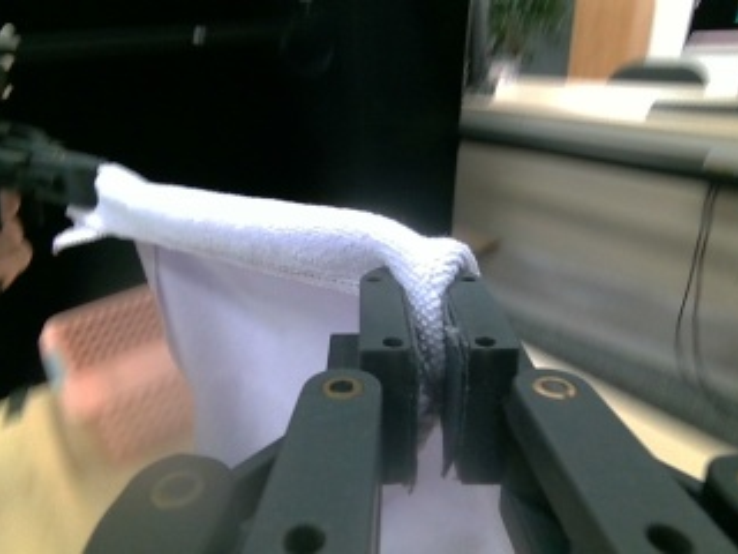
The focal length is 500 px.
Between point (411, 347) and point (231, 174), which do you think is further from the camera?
point (231, 174)

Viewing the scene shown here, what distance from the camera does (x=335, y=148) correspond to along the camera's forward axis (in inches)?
48.47

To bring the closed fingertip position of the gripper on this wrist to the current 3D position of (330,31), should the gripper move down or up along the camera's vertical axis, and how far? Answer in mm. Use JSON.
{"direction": "up", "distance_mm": 555}

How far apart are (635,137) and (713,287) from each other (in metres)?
0.463

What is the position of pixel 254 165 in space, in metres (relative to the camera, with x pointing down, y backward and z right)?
(-0.252, -1.132, -0.257)

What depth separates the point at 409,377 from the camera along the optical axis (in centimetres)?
7.7

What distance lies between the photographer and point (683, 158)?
1.255 m

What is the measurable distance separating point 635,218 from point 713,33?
48.6 centimetres

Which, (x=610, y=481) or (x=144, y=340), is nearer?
(x=610, y=481)

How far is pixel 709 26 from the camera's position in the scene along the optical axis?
1.130 meters

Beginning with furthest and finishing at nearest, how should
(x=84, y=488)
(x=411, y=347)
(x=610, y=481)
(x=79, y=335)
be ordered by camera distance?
1. (x=79, y=335)
2. (x=84, y=488)
3. (x=411, y=347)
4. (x=610, y=481)

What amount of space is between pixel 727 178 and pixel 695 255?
227 millimetres

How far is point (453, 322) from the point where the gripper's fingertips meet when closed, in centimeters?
2.7

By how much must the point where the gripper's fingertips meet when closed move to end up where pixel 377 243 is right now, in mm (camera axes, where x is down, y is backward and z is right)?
(-14, -1, -8)

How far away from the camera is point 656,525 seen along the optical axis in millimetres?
46

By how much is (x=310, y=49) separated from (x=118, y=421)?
89.4cm

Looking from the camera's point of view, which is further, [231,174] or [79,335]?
[231,174]

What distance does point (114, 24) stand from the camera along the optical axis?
2.916 ft

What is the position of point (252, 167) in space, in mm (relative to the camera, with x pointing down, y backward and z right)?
(-247, -1131, -262)

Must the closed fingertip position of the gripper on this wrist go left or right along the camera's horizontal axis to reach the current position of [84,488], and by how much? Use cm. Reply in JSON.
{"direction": "left", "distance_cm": 29.2}

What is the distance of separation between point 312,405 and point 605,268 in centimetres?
167.0

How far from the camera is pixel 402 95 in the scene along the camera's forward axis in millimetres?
1274

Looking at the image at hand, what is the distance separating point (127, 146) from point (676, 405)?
1.522 m

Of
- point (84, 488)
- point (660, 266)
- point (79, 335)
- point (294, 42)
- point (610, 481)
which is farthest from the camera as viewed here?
point (660, 266)

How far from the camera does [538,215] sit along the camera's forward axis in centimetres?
164.7

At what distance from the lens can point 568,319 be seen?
1743 mm

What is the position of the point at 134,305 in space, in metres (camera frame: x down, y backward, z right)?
(0.039, -0.674, -0.314)
